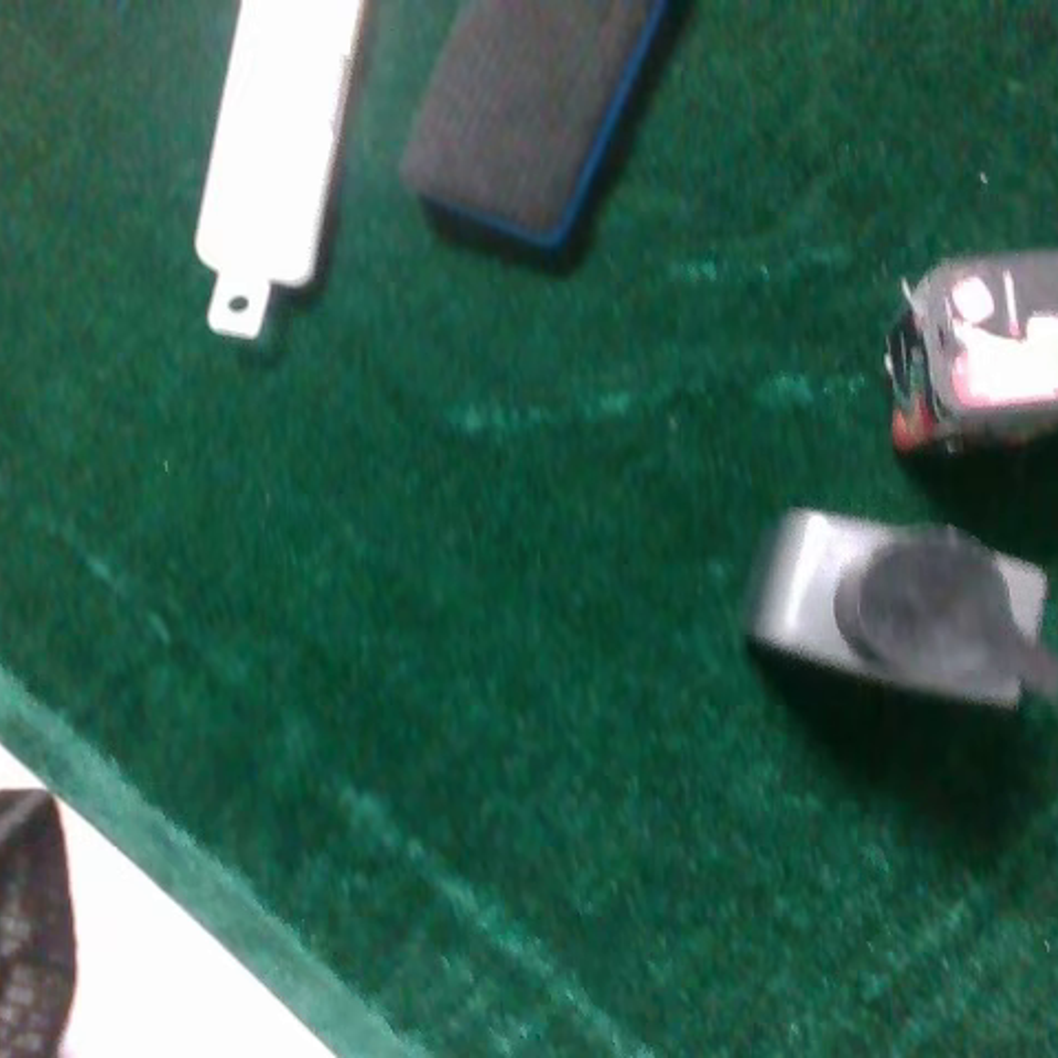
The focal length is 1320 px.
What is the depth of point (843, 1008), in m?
0.413
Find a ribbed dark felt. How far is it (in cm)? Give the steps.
Pixel: (527, 76)
Opposite edges: (439, 57), (603, 126)
Span in pixels = √((603 - 439)² + (126 - 57)²) = 178 px
True span ≈ 5.4 cm
Distance = focal length · true span / span in pixels = 1320 · 5.4 / 178 = 40.0 cm
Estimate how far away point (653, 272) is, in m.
0.429
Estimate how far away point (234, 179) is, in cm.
42.5
